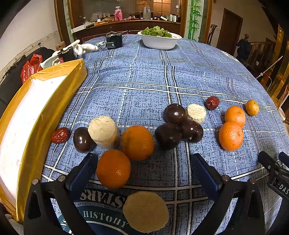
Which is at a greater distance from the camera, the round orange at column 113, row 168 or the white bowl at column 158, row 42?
The white bowl.
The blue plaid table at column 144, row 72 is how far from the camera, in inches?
8.1 in.
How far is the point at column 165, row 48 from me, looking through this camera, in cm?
29.7 cm.
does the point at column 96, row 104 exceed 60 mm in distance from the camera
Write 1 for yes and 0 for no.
1
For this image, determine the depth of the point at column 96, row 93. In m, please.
0.170 m.
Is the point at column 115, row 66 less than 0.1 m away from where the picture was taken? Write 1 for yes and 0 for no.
0
